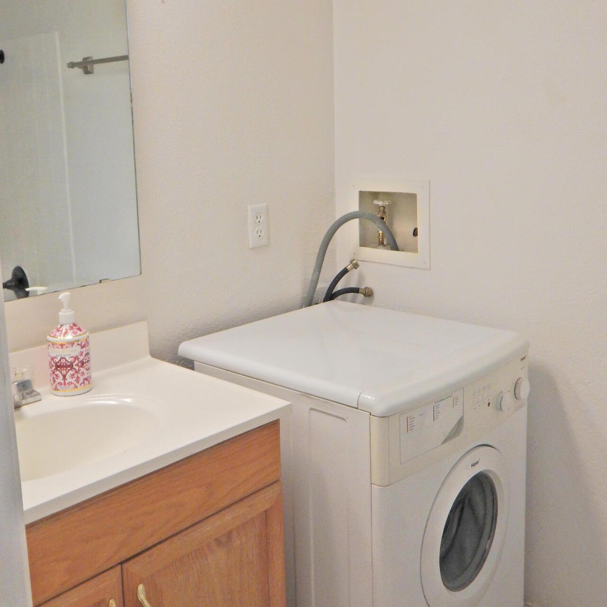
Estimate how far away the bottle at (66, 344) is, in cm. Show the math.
Edge pixels: (65, 292), (71, 395)
True size ~ 21.3 cm
Size in pixels = sqrt((71 - 65)**2 + (395 - 292)**2) = 103 px
Focal length ~ 770 px
Distance = focal length * true size / size in pixels = 770 * 21.3 / 103 = 159.2 cm
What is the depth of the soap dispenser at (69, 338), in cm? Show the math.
Edge pixels: (66, 292), (71, 395)
True size ~ 21.4 cm
Size in pixels = sqrt((71 - 66)**2 + (395 - 292)**2) = 103 px
Distance = focal length * true size / size in pixels = 770 * 21.4 / 103 = 160.0 cm
